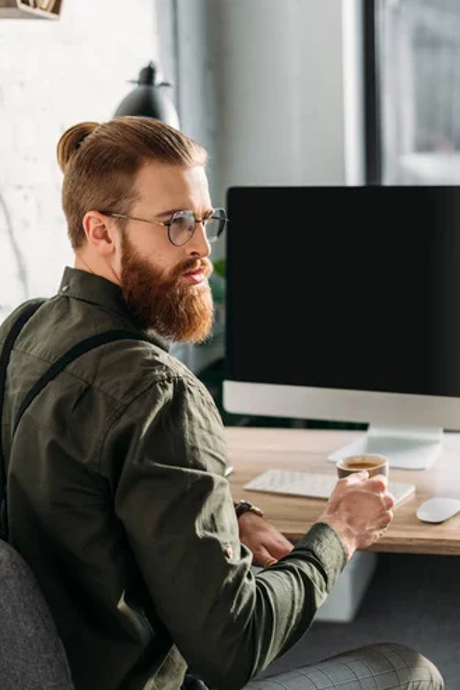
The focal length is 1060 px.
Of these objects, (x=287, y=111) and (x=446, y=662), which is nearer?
(x=446, y=662)

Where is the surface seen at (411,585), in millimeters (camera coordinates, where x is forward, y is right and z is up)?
(2730, 469, -620)

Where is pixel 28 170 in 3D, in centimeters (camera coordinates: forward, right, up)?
(193, -37, 32)

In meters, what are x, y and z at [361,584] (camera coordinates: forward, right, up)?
(2.64, 0.33, -0.59)

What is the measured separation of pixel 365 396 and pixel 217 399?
87 cm

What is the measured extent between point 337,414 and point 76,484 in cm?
83

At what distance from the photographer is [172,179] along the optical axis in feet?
3.97

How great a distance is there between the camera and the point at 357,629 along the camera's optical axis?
2.50 meters

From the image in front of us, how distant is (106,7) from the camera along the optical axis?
225 cm

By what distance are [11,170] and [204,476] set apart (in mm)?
979

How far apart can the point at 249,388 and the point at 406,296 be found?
13.3 inches

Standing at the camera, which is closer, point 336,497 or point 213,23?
point 336,497

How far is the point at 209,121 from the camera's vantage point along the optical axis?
2848 millimetres

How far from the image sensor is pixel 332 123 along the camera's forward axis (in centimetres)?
278

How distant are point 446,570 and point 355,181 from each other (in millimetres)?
1077

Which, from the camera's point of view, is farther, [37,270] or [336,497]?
[37,270]

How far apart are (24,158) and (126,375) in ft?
3.07

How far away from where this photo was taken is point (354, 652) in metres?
1.47

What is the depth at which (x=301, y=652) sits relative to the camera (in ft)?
7.94

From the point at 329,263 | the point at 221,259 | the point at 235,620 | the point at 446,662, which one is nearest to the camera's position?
the point at 235,620

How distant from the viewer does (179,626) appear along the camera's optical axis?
1083 mm

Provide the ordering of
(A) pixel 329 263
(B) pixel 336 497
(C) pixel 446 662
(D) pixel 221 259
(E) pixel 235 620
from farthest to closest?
(D) pixel 221 259, (C) pixel 446 662, (A) pixel 329 263, (B) pixel 336 497, (E) pixel 235 620

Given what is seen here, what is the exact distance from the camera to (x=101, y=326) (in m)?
1.17
